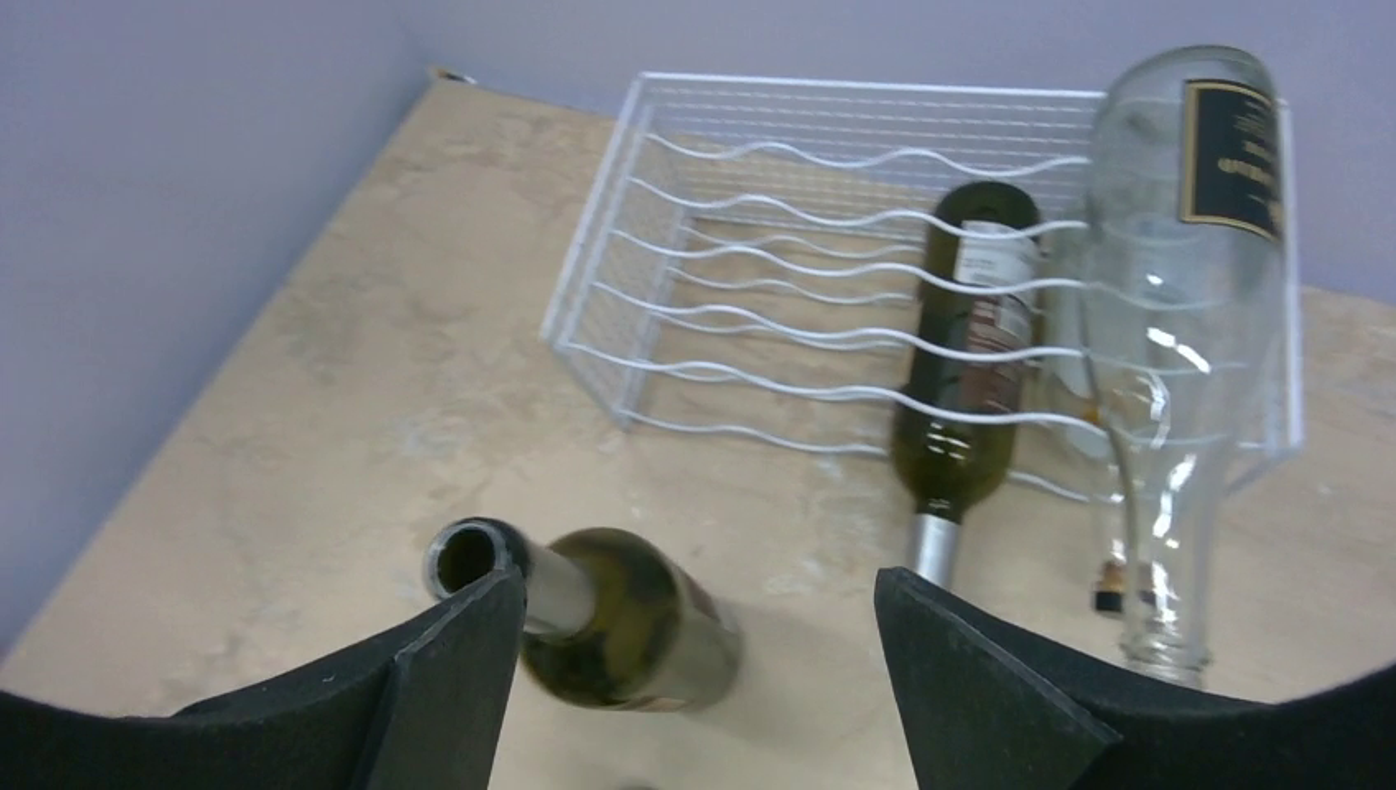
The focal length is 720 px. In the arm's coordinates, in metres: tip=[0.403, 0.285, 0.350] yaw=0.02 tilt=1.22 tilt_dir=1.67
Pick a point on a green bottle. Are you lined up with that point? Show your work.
Green bottle: pixel (973, 346)
Going straight down, the gripper lands at: (811, 705)
Gap right in the picture ≈ 0.115 m
Gap up in the picture ≈ 0.184 m
Picture right, in the arm's axes = (cos(yaw), sin(yaw)) = (cos(0.02), sin(0.02)) = (1.000, 0.020)
Picture up, in the arm's axes = (-sin(yaw), cos(yaw)) = (-0.020, 1.000)
Move = gap right * picture right + gap up * picture up = 0.115 * (1.000, 0.020) + 0.184 * (-0.020, 1.000) = (0.111, 0.186) m
New position = tip + move = (0.403, 0.285) + (0.111, 0.186) = (0.514, 0.471) m
Distance to move = sqrt(0.111^2 + 0.186^2) = 0.217 m
Lined up (within 0.02 m)? 0.217 >= 0.02, so no
